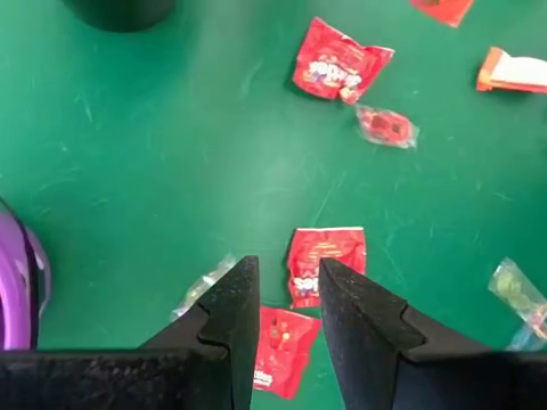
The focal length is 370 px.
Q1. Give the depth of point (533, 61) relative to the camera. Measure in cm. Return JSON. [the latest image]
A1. {"result_cm": 38.3}

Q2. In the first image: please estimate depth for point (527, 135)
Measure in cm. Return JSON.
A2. {"result_cm": 40.2}

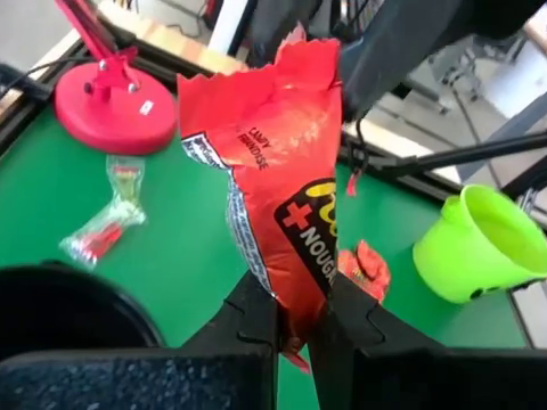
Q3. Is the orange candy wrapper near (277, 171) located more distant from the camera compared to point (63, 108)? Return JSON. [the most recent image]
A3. {"result": false}

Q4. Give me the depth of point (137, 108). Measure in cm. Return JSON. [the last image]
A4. {"result_cm": 45.0}

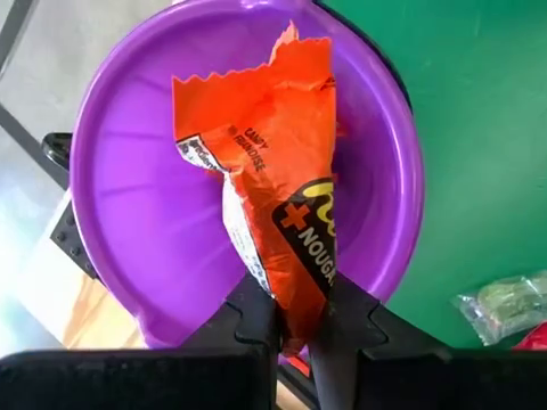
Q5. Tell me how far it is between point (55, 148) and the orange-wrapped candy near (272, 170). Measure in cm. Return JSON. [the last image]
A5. {"result_cm": 30.2}

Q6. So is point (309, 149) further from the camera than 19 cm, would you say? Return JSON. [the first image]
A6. {"result": true}

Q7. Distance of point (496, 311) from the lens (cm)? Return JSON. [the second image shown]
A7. {"result_cm": 56.2}

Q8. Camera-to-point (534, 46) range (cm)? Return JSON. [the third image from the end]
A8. {"result_cm": 40.2}

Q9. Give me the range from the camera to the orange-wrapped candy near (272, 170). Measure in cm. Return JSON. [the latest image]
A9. {"result_cm": 7.2}

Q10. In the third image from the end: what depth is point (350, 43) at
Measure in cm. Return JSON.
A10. {"result_cm": 33.8}

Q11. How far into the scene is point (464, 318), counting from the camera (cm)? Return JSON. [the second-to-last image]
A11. {"result_cm": 52.0}

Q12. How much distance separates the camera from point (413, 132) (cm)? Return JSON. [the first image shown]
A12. {"result_cm": 37.0}

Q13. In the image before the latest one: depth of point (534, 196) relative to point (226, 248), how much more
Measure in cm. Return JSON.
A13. {"result_cm": 22.5}

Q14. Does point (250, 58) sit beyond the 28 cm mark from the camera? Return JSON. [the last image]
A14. {"result": false}

